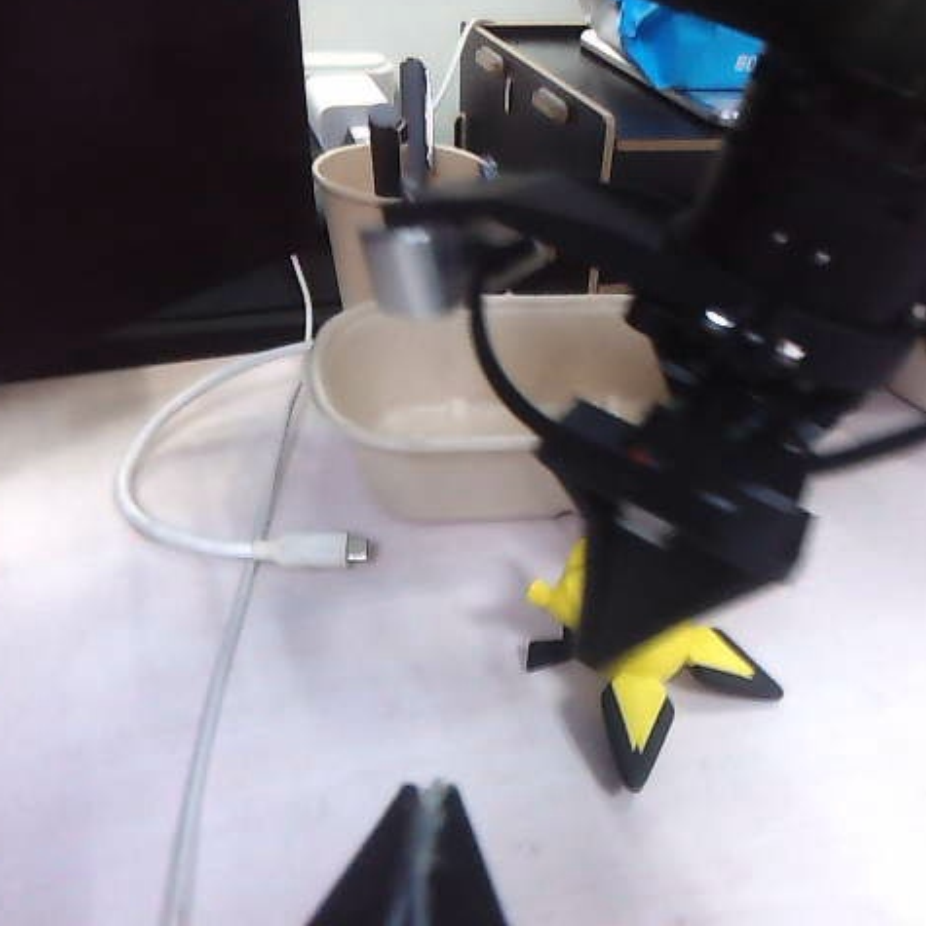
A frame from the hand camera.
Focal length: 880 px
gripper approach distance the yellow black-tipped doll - 12 cm
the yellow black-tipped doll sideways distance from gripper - right: 4 cm
